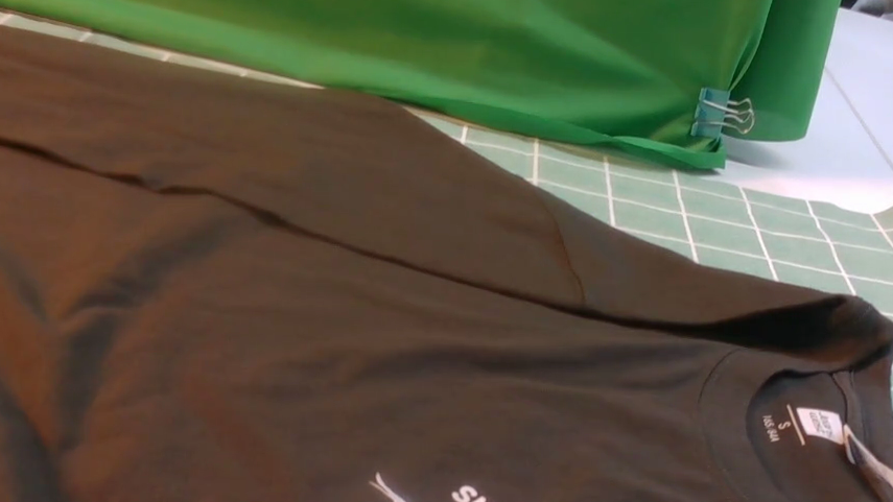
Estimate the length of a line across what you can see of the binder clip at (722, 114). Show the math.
Physical size ≈ 4.3 cm
Endpoints: (695, 111), (754, 119)
Apparent size = √((754 − 695)² + (119 − 111)²) = 60 px
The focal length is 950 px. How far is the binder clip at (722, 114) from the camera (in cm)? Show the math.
Depth = focal length × physical size / apparent size = 950 × 4.3 / 60 = 68.1 cm
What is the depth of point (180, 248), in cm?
41.5
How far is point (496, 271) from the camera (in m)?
0.468
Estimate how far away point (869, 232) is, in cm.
62.8
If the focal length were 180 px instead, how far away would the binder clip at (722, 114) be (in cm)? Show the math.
Depth = focal length × physical size / apparent size = 180 × 4.3 / 60 = 12.9 cm
